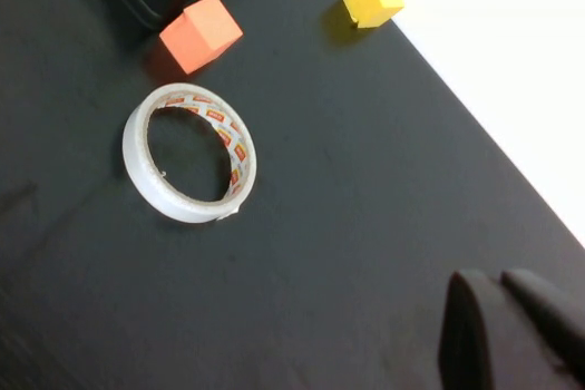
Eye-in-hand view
Q: If the tape roll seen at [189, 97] were slid straight up to the top edge of the photo, would it still be in the right half?
A: no
Q: In a selfie-style mirrored version of this photo, is the tape roll on the left side?
A: no
